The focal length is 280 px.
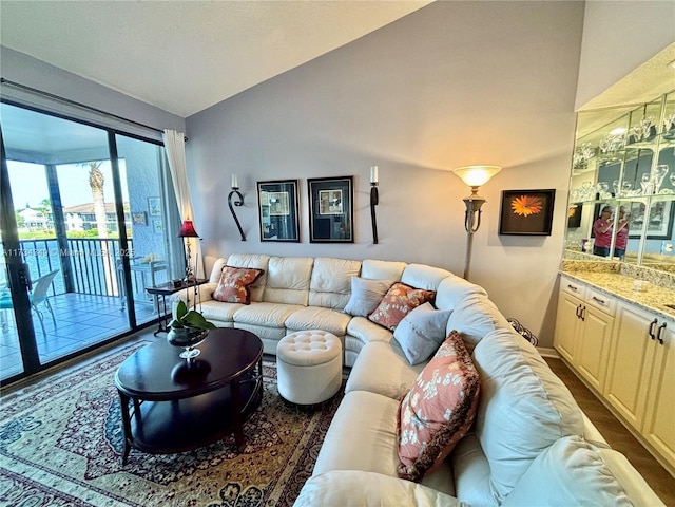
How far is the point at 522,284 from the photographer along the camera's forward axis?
9.57 ft

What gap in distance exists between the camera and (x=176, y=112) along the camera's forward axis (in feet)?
12.4

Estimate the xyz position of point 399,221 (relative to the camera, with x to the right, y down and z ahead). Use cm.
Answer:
(70, -37, 321)

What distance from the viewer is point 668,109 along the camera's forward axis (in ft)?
7.30

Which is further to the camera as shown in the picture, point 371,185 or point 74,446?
point 371,185

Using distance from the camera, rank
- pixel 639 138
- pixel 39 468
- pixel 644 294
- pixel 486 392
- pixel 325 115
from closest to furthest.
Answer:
pixel 486 392 < pixel 39 468 < pixel 644 294 < pixel 639 138 < pixel 325 115

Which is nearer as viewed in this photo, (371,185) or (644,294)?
(644,294)

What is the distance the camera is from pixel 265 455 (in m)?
1.73

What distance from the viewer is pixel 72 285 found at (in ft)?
10.5

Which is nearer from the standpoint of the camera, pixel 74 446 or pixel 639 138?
pixel 74 446

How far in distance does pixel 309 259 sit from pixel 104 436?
7.45ft

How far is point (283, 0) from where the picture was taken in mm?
2402

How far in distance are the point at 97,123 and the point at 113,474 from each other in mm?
3251

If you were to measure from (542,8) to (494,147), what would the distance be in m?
1.21

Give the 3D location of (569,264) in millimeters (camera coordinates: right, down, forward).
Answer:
(2267, 108, 2758)

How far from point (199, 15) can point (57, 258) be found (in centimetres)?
274

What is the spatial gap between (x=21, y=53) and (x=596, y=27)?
476cm

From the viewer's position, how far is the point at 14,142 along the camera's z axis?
2455 millimetres

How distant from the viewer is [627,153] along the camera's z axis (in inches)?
99.9

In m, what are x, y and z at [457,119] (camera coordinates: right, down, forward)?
(1.23, -1.37, 2.89)

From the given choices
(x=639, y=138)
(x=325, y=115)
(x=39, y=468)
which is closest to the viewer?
(x=39, y=468)

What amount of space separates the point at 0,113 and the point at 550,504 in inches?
160

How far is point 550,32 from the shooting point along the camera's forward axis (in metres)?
2.55
